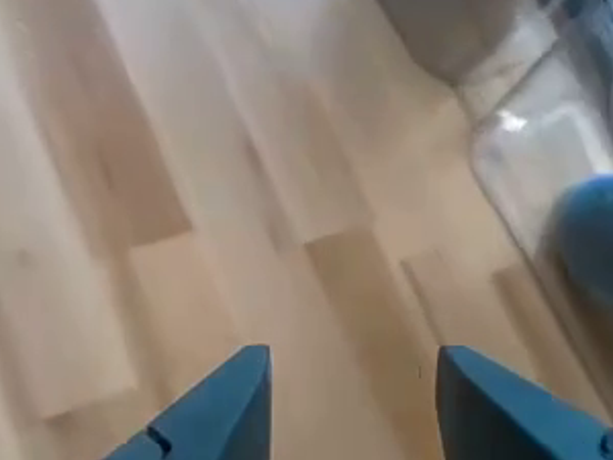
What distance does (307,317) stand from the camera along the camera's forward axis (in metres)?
0.287

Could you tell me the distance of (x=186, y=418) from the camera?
76 millimetres

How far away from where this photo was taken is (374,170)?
1.110ft

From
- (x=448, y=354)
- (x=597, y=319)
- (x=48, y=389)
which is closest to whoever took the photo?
(x=448, y=354)

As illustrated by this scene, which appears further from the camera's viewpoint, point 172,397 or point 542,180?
point 542,180

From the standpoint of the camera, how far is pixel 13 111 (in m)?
0.266

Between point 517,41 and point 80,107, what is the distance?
0.933ft

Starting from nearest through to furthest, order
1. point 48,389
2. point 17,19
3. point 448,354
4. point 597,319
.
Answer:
point 448,354 < point 48,389 < point 17,19 < point 597,319

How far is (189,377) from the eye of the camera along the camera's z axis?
0.253 metres

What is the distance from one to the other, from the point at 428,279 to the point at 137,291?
14.2cm

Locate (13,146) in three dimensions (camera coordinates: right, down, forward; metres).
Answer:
(-0.115, -0.033, 0.260)

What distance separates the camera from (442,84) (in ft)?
1.267

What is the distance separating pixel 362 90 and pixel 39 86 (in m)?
0.163

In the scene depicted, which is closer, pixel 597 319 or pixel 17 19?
pixel 17 19

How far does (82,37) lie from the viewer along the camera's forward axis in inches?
11.60

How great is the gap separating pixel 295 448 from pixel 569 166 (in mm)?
253

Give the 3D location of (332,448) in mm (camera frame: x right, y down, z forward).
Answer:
(10, 89, 266)

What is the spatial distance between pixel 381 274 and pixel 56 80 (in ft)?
0.548

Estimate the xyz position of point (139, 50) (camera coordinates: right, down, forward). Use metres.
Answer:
(-0.076, -0.082, 0.306)

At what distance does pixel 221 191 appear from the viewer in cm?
29.4

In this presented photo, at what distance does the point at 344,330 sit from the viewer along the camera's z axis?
292mm

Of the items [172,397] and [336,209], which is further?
[336,209]

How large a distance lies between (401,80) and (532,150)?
92mm
